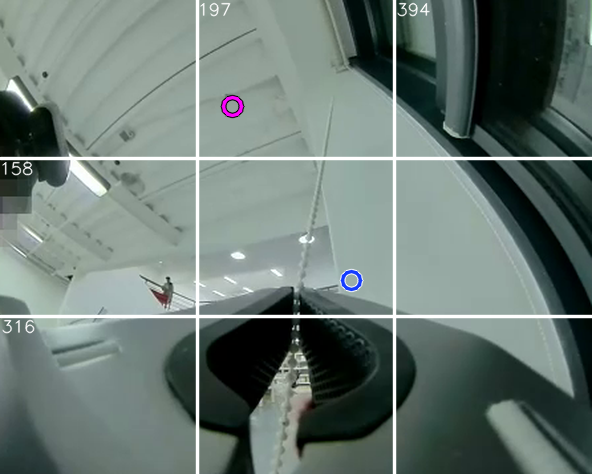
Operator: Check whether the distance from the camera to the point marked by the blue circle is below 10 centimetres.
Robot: nope
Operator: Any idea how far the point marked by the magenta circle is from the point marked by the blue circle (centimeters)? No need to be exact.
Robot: roughly 125 centimetres
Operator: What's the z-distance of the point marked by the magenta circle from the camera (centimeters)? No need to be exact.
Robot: roughly 104 centimetres
